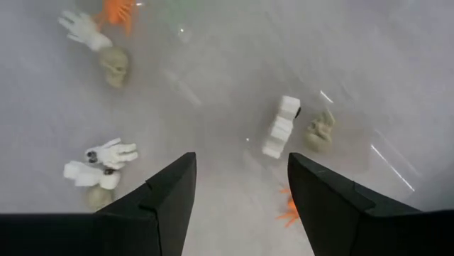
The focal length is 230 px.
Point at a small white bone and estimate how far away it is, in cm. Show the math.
Location: (281, 128)
Endpoints: (269, 156), (293, 97)
Span in the image = sqrt((293 - 269)^2 + (156 - 97)^2) = 64 px
Actual span: about 3.8 cm
Depth = focal length * actual span / span in the image = 230 * 3.8 / 64 = 13.7 cm
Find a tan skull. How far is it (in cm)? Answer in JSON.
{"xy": [320, 131], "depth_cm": 13.1}
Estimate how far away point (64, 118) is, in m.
0.167
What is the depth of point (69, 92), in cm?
16.3
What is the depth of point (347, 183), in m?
0.075
